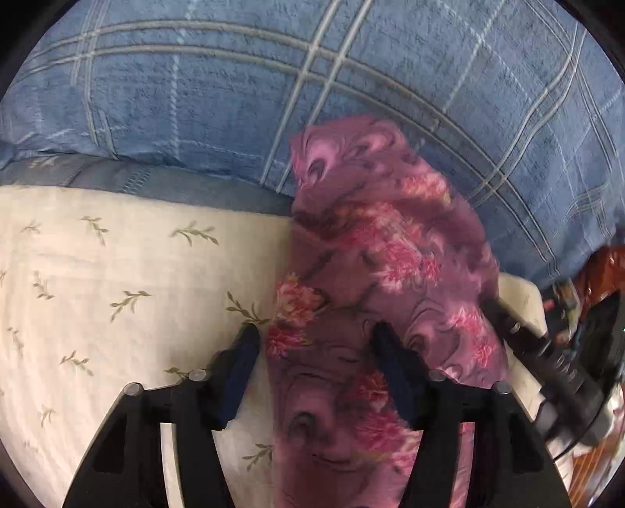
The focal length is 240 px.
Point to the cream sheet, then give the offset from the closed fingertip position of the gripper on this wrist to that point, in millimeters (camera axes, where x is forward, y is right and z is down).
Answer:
[117,274], offset (-30, -108, -29)

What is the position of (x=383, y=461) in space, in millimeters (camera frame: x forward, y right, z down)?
(77, 32, 89)

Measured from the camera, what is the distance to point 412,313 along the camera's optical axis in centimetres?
10.6

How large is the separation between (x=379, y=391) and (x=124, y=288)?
0.449 ft

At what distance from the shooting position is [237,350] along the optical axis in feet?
0.284

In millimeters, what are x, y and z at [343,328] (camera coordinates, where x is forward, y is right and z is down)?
(102, 13, 28)

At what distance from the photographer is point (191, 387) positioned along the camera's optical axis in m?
0.063

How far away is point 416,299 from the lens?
10.7cm

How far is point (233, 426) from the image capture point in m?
0.099

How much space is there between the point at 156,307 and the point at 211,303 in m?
0.031

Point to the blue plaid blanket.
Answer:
(234, 110)

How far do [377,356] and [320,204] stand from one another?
81 millimetres

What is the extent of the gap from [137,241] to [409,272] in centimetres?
14.7

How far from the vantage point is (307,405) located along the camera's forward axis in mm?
90

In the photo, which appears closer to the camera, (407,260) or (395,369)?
(395,369)

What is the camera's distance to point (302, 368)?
99 millimetres

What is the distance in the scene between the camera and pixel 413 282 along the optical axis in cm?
10.8

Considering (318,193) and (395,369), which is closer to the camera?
(395,369)
